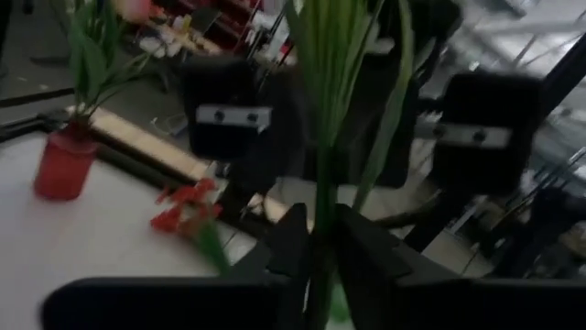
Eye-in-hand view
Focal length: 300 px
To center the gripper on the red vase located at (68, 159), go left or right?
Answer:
left
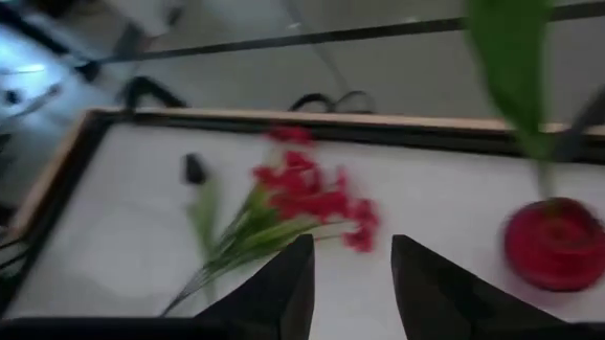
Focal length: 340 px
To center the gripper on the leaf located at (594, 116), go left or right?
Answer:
right
